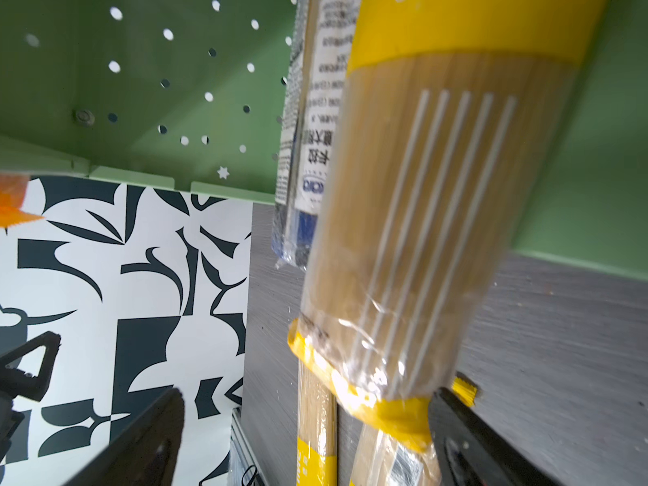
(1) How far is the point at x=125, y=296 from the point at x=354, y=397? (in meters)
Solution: About 0.705 meters apart.
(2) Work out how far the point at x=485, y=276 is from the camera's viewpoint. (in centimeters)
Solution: I'd say 9.2 centimeters.
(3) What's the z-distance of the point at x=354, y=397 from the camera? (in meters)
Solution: Somewhere near 0.100 meters.
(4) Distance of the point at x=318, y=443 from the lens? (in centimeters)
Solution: Estimated at 35.6 centimeters.
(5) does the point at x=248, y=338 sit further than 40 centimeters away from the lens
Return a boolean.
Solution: True
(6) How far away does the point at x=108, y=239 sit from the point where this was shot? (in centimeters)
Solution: Somewhere near 59.1 centimeters.
